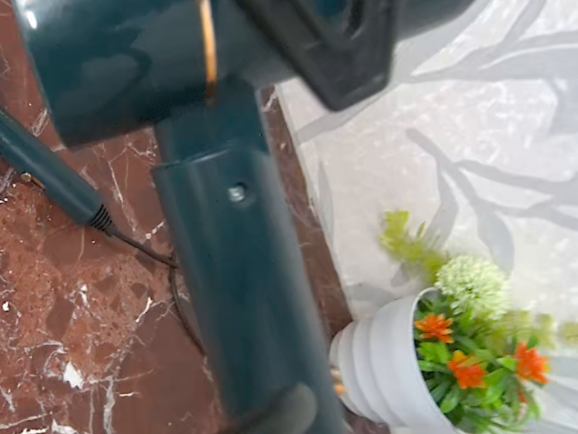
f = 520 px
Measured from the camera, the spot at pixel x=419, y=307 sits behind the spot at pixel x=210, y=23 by 47 centimeters.
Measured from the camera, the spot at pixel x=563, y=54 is 56 centimeters away.
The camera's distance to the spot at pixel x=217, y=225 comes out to 13 centimeters.
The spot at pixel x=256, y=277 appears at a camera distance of 14 centimeters.
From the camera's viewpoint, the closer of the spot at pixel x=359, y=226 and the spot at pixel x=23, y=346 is the spot at pixel x=23, y=346.
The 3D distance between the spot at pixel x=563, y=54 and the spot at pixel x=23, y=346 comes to 54 centimeters.
